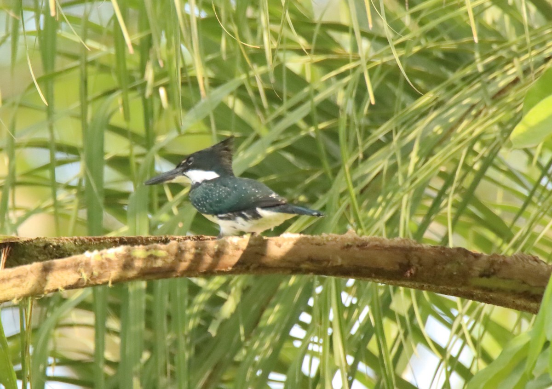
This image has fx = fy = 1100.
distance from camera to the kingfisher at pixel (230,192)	1.59 m.
